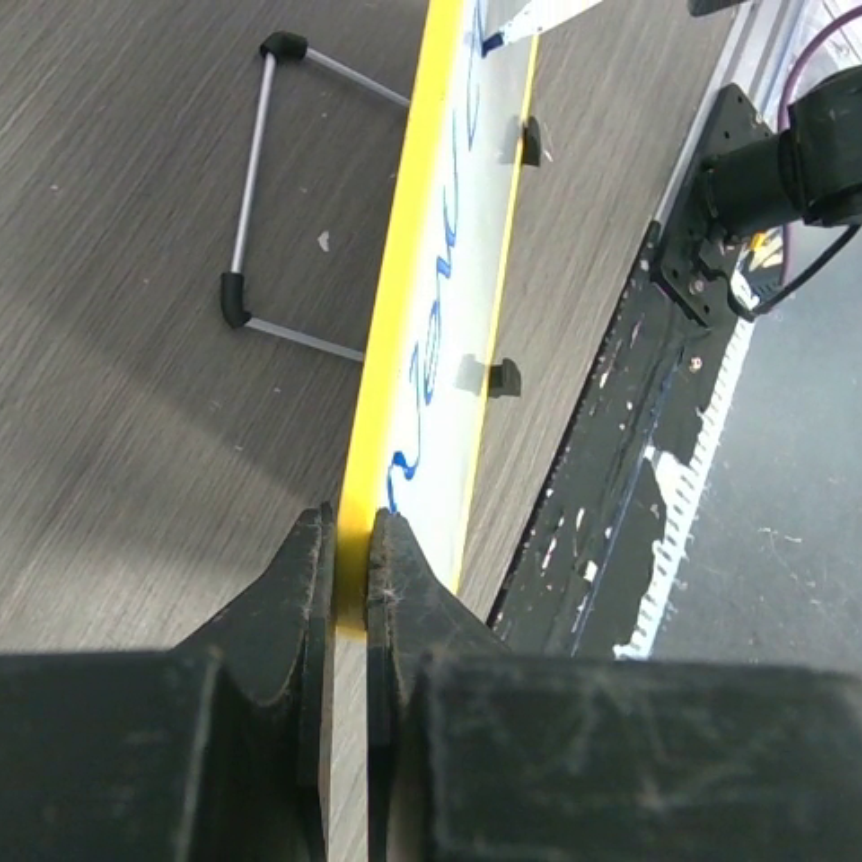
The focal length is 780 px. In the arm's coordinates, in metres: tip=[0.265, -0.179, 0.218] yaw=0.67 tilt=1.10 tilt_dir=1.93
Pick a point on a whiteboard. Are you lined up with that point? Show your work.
Whiteboard: at (399, 440)
Where the gripper would land if it went straight down: (99, 539)
Error right in the picture ≈ 0.002 m
Error up in the picture ≈ 0.015 m
Picture right, in the arm's axes = (cos(yaw), sin(yaw)) = (cos(0.67), sin(0.67)) = (0.784, 0.621)
Picture up, in the arm's axes = (-sin(yaw), cos(yaw)) = (-0.621, 0.784)
Move = error right × picture right + error up × picture up = 0.002 × (0.784, 0.621) + 0.015 × (-0.621, 0.784) = (-0.008, 0.013) m
Target = tip + move = (0.265, -0.179) + (-0.008, 0.013) = (0.257, -0.166) m
Length of the move = √((-0.008)² + 0.013²) = 0.015 m
Lined up (within 0.02 m)? 0.015 < 0.02, so yes
